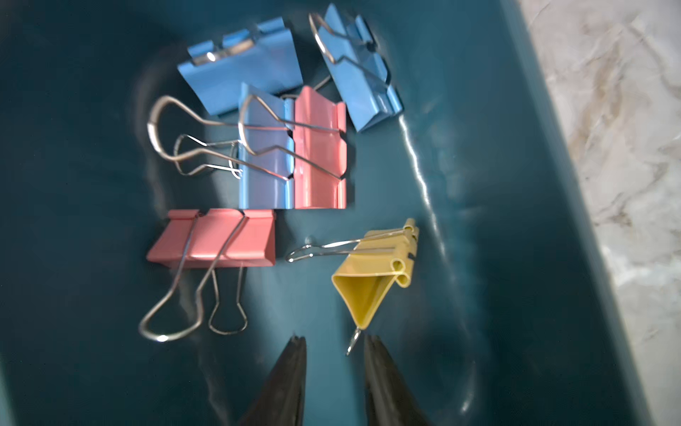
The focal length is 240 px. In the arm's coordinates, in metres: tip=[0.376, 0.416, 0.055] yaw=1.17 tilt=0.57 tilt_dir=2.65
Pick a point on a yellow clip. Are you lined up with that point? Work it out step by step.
Yellow clip: pixel (367, 291)
Going straight down, the gripper lands at: (333, 321)
Error right in the image ≈ 0.010 m
Error up in the image ≈ 0.023 m
Image right, in the arm's axes = (cos(yaw), sin(yaw)) = (cos(1.17), sin(1.17)) = (0.390, 0.921)
Image up, in the arm's axes = (-sin(yaw), cos(yaw)) = (-0.921, 0.390)
Move = error right × image right + error up × image up = 0.010 × (0.390, 0.921) + 0.023 × (-0.921, 0.390) = (-0.017, 0.018) m
New position = tip + move = (0.376, 0.416) + (-0.017, 0.018) = (0.359, 0.434) m
Distance to move = √((-0.017)² + 0.018²) = 0.025 m
Lined up (within 0.02 m)? 0.025 ≥ 0.02, so no
